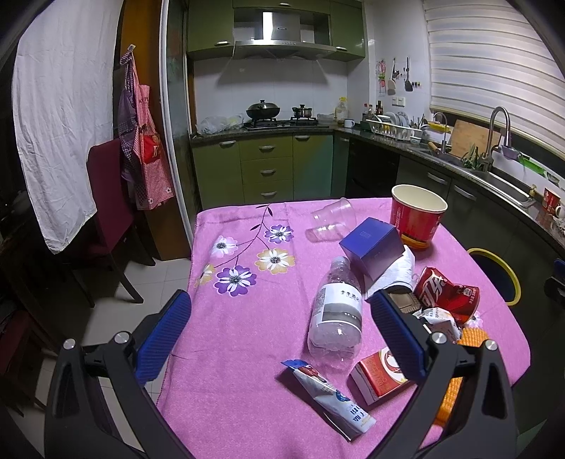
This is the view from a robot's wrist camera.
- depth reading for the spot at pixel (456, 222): 79.4 cm
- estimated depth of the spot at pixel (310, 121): 192.7 cm
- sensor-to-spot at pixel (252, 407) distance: 18.5 cm
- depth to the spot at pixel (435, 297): 25.0 cm
